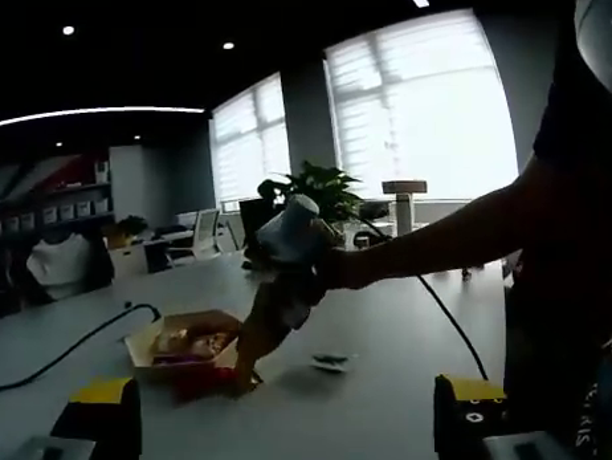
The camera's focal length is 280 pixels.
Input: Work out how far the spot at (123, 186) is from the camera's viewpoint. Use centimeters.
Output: Estimated at 407.1 centimeters.
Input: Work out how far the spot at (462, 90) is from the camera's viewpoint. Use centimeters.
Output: Estimated at 181.5 centimeters.
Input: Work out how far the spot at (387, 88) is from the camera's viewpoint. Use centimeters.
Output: Estimated at 224.8 centimeters.
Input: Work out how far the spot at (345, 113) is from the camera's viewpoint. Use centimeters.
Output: Estimated at 258.8 centimeters.
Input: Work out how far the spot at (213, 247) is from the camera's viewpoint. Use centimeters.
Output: Estimated at 264.2 centimeters.
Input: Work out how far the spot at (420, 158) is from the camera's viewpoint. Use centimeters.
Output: Estimated at 218.6 centimeters.
